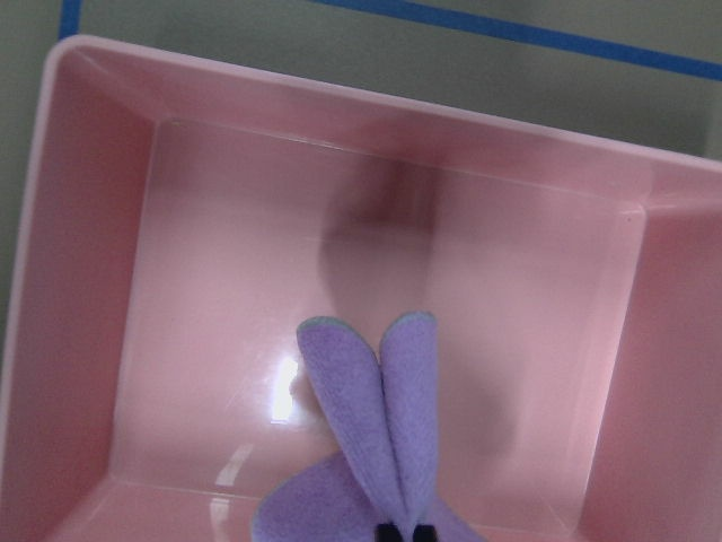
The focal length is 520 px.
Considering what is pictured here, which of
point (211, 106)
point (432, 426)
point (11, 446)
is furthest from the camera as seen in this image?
point (211, 106)

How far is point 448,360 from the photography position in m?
0.320

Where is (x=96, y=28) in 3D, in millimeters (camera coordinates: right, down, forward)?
(-149, -135, 291)

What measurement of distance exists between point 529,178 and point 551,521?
21.9 centimetres

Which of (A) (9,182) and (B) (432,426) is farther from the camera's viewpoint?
(A) (9,182)

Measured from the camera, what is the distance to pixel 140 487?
0.314 m

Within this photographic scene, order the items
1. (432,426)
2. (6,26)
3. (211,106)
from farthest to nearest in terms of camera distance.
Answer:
(6,26) > (211,106) > (432,426)

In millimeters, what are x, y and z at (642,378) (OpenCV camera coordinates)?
(164, 64, 304)

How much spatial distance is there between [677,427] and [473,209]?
16.0 centimetres

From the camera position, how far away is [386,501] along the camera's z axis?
159 mm

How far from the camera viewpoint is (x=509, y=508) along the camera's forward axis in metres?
0.333

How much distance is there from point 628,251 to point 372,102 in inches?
8.00

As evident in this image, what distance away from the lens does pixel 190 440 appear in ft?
1.033

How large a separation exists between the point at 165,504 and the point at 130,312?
116mm

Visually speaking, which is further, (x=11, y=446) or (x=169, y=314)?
(x=169, y=314)

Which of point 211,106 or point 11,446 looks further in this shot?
point 211,106

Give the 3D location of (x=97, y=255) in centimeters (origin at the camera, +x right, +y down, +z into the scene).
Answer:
(-13.0, -0.7, 25.6)

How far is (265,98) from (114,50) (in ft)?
0.199

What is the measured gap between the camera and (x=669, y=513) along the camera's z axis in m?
0.272

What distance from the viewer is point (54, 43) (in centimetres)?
29.0

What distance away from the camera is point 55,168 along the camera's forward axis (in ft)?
0.688

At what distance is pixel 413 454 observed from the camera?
0.532 ft

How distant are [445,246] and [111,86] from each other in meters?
0.193
